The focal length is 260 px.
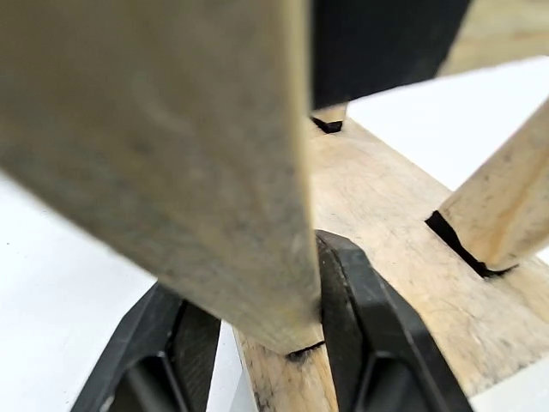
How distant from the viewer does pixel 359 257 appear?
0.072 m
